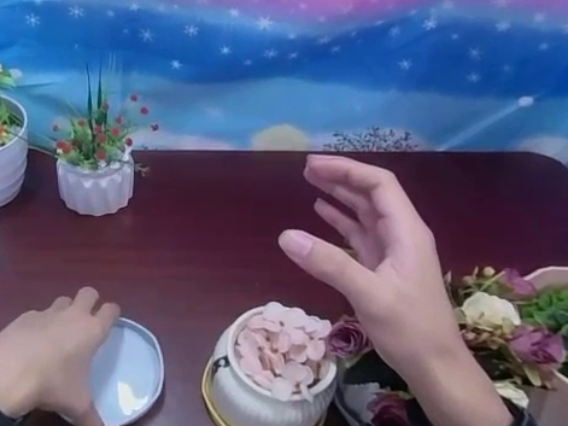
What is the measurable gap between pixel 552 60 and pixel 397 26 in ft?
0.585

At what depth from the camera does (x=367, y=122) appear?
777mm

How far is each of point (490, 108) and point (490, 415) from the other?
1.702 ft

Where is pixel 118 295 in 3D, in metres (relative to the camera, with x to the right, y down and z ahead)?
(-0.164, 0.095, 0.566)

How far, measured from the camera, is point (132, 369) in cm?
50.1

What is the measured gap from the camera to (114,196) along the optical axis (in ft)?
2.051

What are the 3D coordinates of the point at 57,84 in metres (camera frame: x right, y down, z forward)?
(-0.268, -0.171, 0.633)

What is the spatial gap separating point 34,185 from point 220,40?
11.65 inches

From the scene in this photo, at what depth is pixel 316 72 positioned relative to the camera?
70.2 centimetres

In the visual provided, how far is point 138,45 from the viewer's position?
62.5 cm

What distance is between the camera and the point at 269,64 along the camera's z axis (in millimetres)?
662

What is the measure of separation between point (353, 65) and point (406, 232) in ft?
1.333

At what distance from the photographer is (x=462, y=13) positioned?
2.245 feet

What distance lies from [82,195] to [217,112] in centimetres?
21.7

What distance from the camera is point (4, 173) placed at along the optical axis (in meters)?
0.562

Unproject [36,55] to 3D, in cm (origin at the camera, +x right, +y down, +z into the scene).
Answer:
(-28.3, -20.4, 60.4)

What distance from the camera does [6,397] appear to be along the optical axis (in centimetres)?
35.6
